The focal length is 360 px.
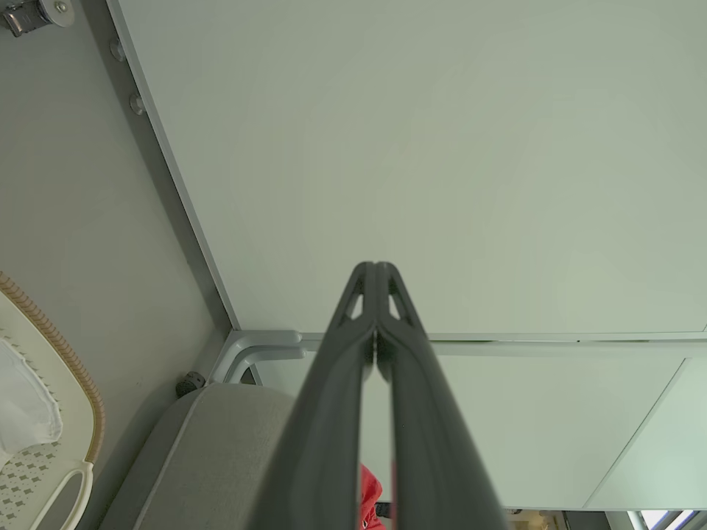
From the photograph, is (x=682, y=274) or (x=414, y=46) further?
(x=682, y=274)

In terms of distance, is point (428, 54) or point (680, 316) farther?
point (680, 316)

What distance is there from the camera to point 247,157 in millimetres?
691

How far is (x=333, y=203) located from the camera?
0.73m

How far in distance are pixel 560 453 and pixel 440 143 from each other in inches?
39.57

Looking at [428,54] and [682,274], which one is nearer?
[428,54]

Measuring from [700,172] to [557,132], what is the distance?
27.1 cm

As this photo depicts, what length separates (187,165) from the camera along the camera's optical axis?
70.8 centimetres

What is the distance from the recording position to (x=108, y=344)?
0.63 m

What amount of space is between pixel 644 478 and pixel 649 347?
2.025ft

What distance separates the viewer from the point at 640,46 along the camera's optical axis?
1.681ft

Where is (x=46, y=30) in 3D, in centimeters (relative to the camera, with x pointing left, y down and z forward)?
(47.5, -36.5, 54.8)

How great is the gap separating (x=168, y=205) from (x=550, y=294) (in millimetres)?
886

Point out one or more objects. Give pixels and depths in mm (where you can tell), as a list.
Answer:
- basket [61,354]: 386 mm
- red fabric [369,494]

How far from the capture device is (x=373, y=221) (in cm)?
74.2

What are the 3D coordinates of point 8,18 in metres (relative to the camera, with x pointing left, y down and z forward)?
(0.473, -0.339, 0.477)

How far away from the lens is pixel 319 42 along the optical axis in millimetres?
583

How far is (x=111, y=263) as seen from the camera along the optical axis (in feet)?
2.16
